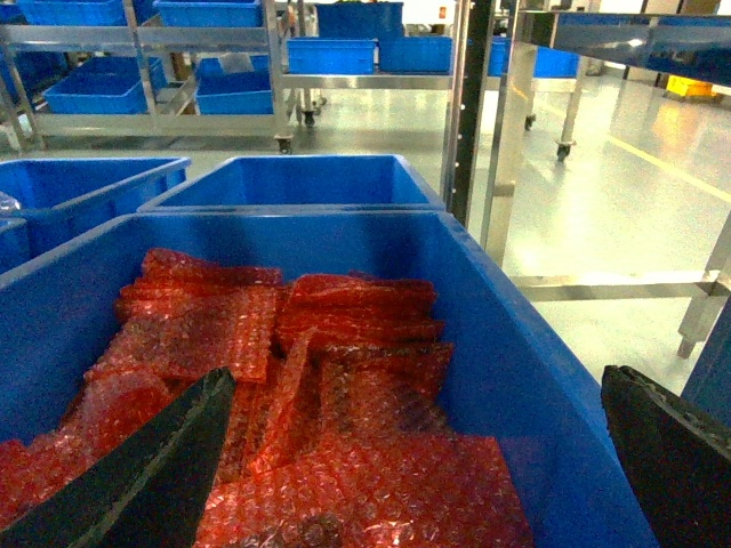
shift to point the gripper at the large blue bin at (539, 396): Right by 7 centimeters / down by 9 centimeters
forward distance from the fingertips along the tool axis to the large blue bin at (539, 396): 9 centimeters
